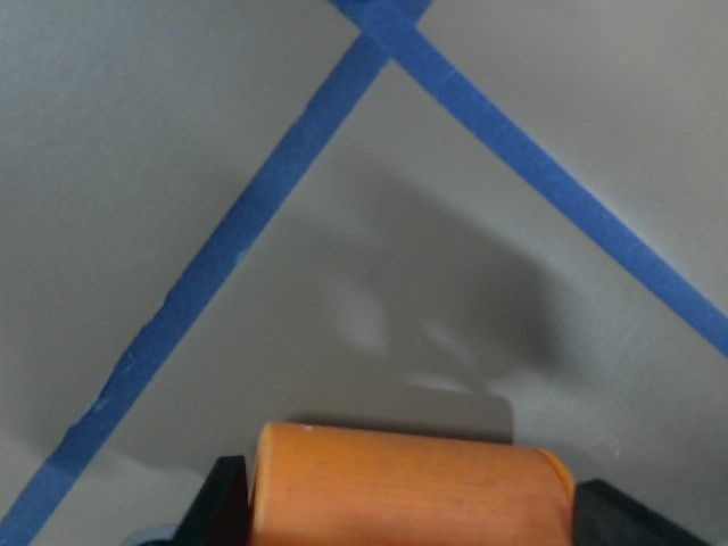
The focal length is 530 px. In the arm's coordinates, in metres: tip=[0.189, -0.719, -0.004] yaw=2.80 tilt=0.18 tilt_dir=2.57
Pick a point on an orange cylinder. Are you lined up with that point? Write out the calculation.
Orange cylinder: pixel (408, 485)
Where the gripper would land: (408, 464)
Error right in the picture ≈ -0.007 m
Error up in the picture ≈ 0.009 m (as if seen from straight overhead; perspective puts the point's pixel below the landing spot)
Picture right, in the arm's axes = (cos(yaw), sin(yaw)) = (cos(2.80), sin(2.80)) = (-0.942, 0.335)
Picture up, in the arm's axes = (-sin(yaw), cos(yaw)) = (-0.335, -0.942)
Move = error right * picture right + error up * picture up = -0.007 * (-0.942, 0.335) + 0.009 * (-0.335, -0.942) = (0.004, -0.011) m
New position = tip + move = (0.189, -0.719) + (0.004, -0.011) = (0.193, -0.730) m
Length of the move = sqrt(0.004^2 + (-0.011)^2) = 0.012 m
Lined up (within 0.02 m)? 0.012 < 0.02, so yes
